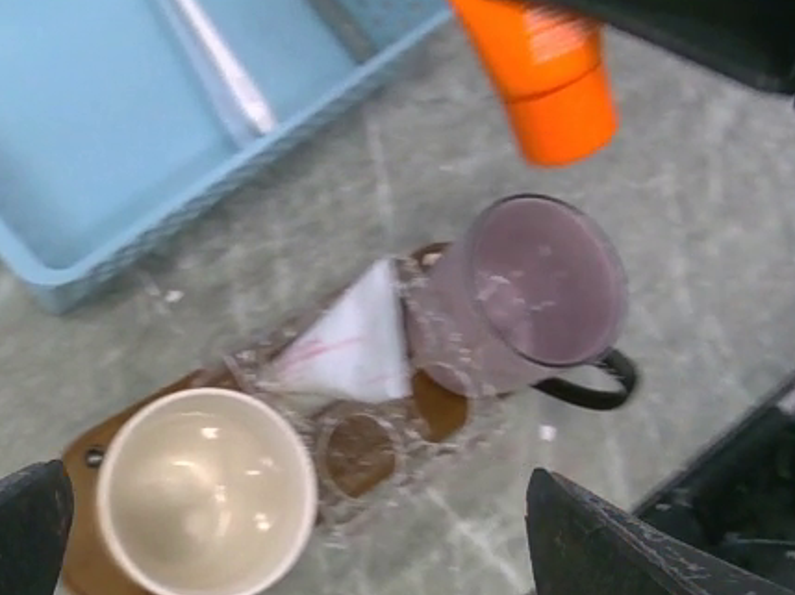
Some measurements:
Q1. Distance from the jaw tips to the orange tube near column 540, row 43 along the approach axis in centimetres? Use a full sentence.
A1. Along where the gripper points, the separation between its tips and the orange tube near column 540, row 43 is 12.4 cm.

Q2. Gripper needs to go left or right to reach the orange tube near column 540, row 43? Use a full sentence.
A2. Relative to the gripper, the orange tube near column 540, row 43 is on the right.

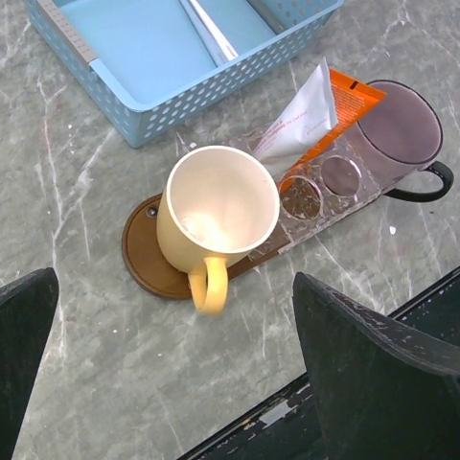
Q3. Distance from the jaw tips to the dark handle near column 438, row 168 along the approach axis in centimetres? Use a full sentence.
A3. Along where the gripper points, the separation between its tips and the dark handle near column 438, row 168 is 19.8 cm.

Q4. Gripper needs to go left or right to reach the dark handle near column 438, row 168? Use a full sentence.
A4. Relative to the gripper, the dark handle near column 438, row 168 is on the right.

